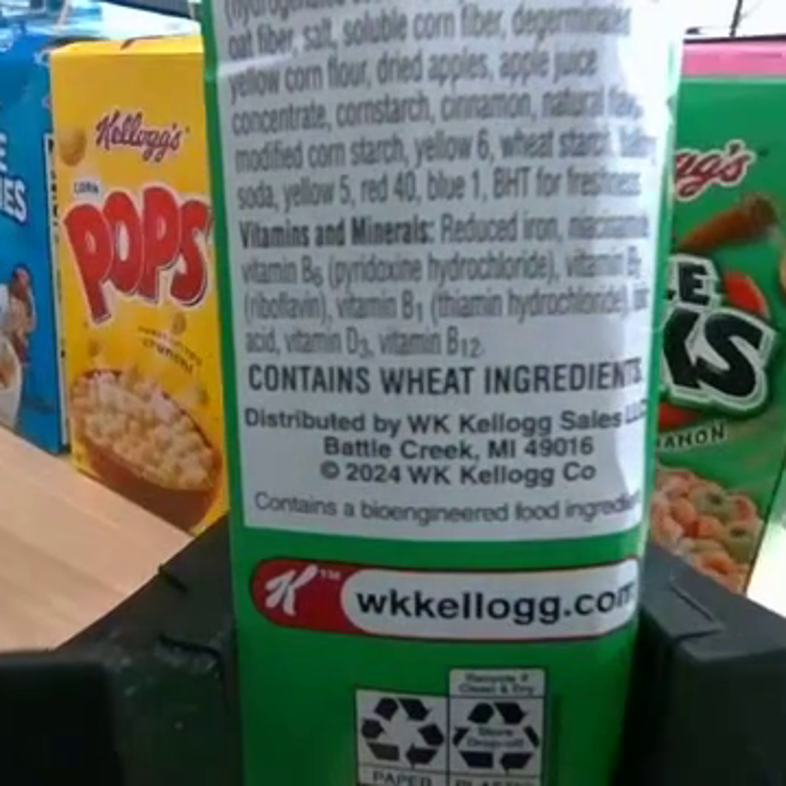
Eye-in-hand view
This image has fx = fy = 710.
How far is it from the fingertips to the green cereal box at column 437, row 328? My estimate: 2.2 in.
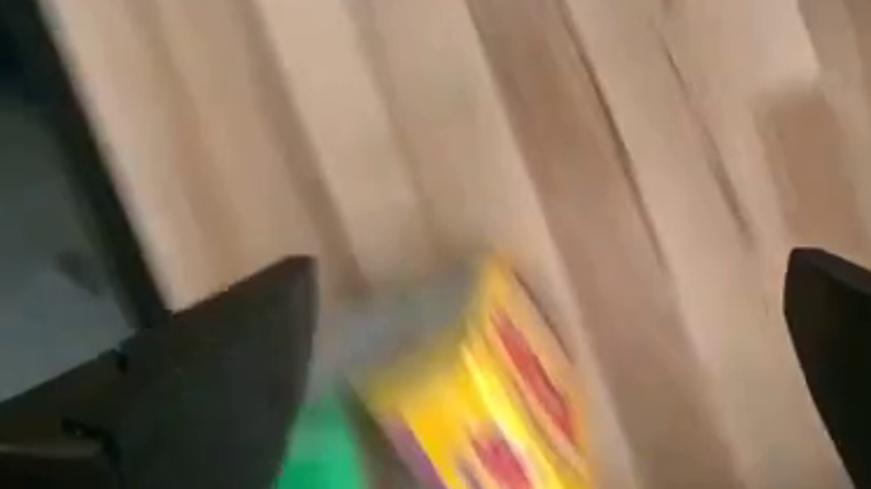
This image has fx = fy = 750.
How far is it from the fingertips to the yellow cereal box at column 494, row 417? My estimate: 5.2 in.
